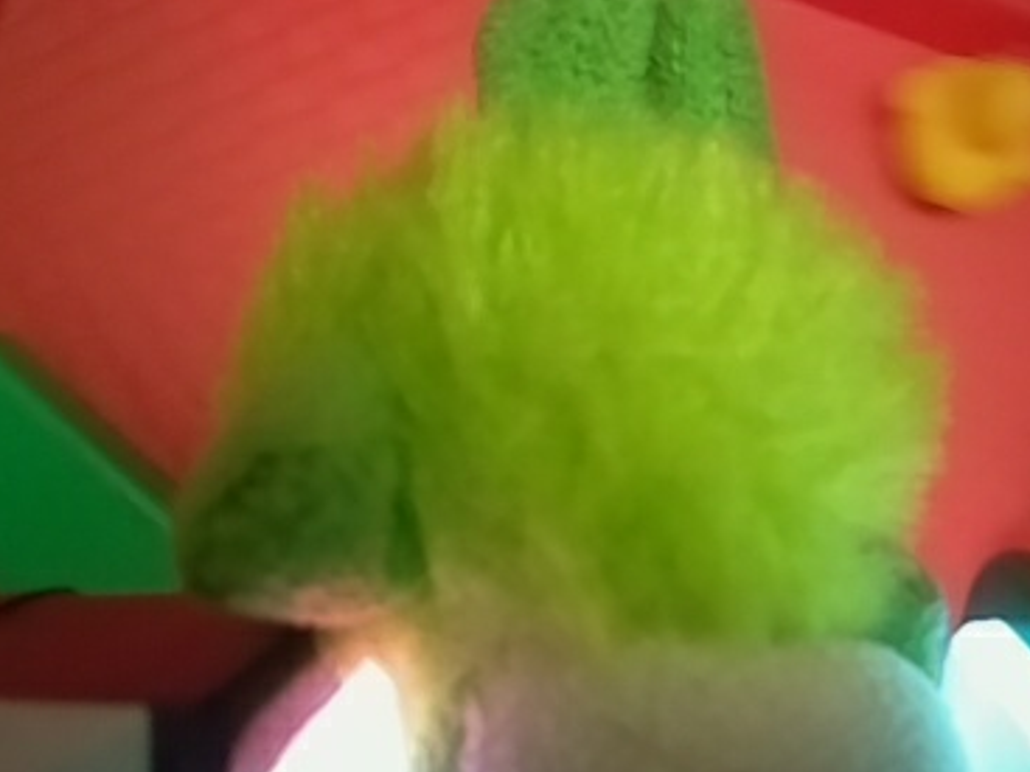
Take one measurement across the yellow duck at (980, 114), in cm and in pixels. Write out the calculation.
Physical span ~ 3.2 cm
Endpoints: (980, 60), (980, 209)
Span in the image = 209 - 60 = 149 px
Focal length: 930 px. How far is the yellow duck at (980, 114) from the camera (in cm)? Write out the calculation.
Distance from the camera = focal length * physical span / span in the image = 930 * 3.2 / 149 = 20.0 cm
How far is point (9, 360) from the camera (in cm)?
15.6
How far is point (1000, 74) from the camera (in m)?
0.196
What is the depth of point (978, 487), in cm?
20.6
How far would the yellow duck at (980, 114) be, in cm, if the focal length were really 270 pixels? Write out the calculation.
Distance from the camera = focal length * physical span / span in the image = 270 * 3.2 / 149 = 5.8 cm
